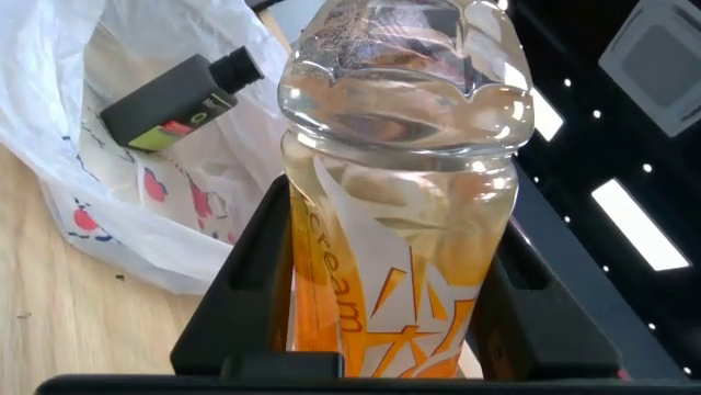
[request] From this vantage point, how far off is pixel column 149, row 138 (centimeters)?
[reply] roughly 28.3cm
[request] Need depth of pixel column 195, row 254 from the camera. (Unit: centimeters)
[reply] roughly 19.0cm
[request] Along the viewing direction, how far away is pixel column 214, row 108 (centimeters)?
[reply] roughly 29.8cm
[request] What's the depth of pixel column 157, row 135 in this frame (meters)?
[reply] roughly 0.284m
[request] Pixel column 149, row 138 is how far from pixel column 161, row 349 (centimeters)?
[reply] roughly 16.3cm
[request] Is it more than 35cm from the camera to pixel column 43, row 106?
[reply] no
